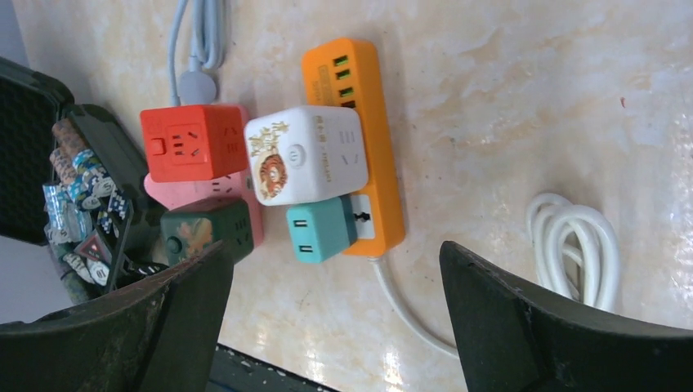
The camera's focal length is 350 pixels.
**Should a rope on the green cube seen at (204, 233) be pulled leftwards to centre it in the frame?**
no

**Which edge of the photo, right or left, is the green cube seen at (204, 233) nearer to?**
left

